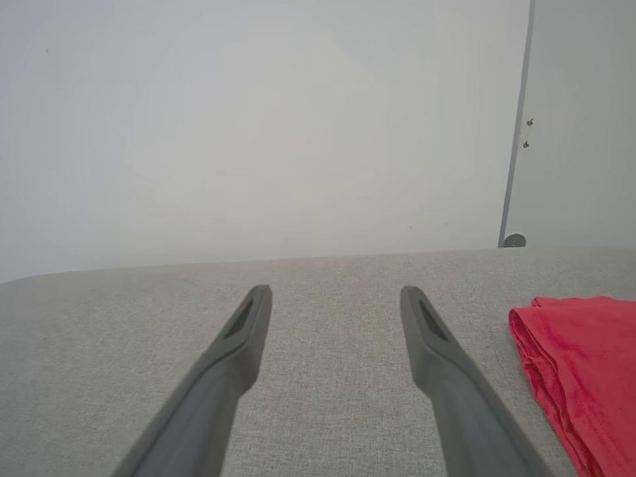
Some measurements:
| point 301,260 camera range | 0.463 m. |
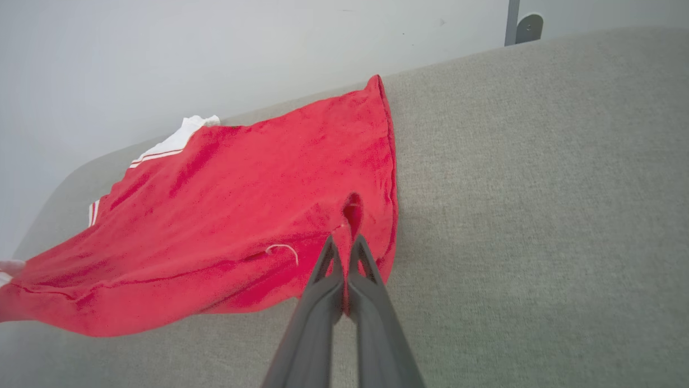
| point 460,49 camera range | 0.493 m. |
